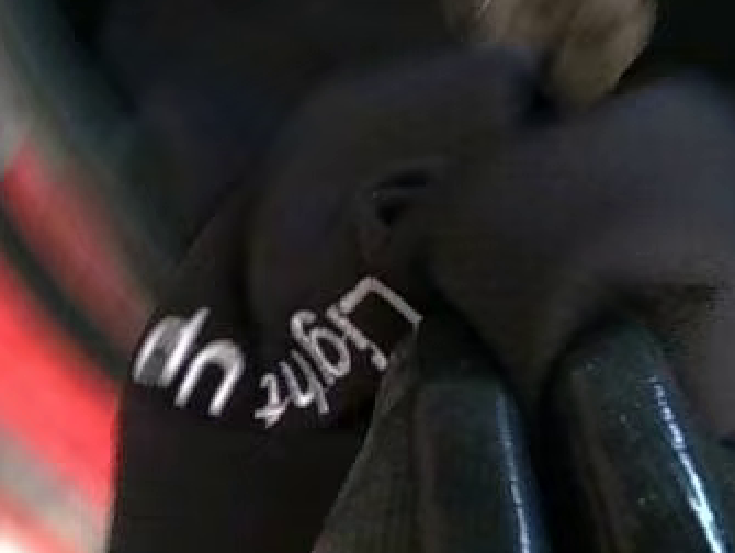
> How far are pixel <494, 545> and the dark garment at <312, 308> from each other?
A. 70 millimeters
B. 36 millimeters
C. 270 millimeters
D. 138 millimeters
A.
> The dark garment at <312, 308> — depth?
A. 77 millimeters
B. 47 millimeters
C. 125 millimeters
D. 29 millimeters
C.
> Compared with pixel <600, 323>, is pixel <360, 363> closer to the camera?
A. No
B. Yes
A.
